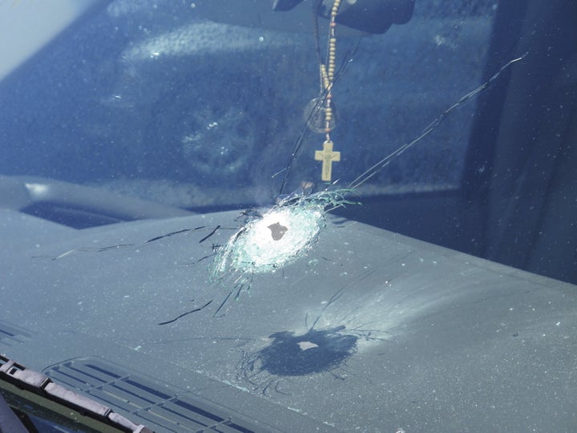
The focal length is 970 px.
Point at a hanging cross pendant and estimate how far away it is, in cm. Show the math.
Position in the image: (327, 159)
Opposite edges: (326, 181), (328, 139)
Size in pixels = sqrt((328 - 326)**2 + (181 - 139)**2) = 42 px
True size ~ 4.2 cm
Distance = focal length * true size / size in pixels = 970 * 4.2 / 42 = 97.0 cm
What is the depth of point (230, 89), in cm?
99.1
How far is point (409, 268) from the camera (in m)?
0.959
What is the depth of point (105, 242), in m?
1.049
